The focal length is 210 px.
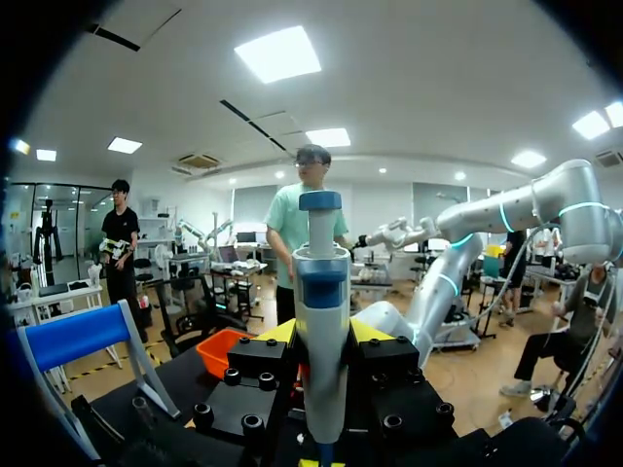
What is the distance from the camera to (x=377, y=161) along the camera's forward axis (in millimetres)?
3647

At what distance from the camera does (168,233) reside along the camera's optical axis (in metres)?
3.908

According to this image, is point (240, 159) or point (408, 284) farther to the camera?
point (408, 284)

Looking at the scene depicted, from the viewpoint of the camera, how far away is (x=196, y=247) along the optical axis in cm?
316.0

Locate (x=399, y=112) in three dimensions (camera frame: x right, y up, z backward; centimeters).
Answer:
(95.0, 160.1, -201.8)

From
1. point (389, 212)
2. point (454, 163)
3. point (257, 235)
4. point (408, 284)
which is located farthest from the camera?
point (257, 235)

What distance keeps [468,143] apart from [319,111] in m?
2.349

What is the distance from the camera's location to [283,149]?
3.343 meters

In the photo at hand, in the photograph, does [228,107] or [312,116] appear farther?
[312,116]

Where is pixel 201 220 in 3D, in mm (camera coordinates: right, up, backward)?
(-3288, 644, -4997)

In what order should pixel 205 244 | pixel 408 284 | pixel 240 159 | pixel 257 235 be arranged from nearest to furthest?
1. pixel 205 244
2. pixel 240 159
3. pixel 408 284
4. pixel 257 235

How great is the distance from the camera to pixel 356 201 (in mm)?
5044

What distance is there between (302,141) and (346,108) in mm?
1148

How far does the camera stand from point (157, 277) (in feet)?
9.840

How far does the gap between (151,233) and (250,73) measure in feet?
13.314

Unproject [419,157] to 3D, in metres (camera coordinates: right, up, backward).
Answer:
(1.788, 1.590, -3.257)

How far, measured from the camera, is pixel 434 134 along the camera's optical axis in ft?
7.899

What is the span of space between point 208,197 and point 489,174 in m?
7.140

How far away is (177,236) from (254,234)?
10.370 feet

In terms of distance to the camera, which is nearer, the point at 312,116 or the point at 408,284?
the point at 312,116

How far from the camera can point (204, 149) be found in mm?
2952

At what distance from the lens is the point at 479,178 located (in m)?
3.581

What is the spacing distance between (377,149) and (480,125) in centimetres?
185.7
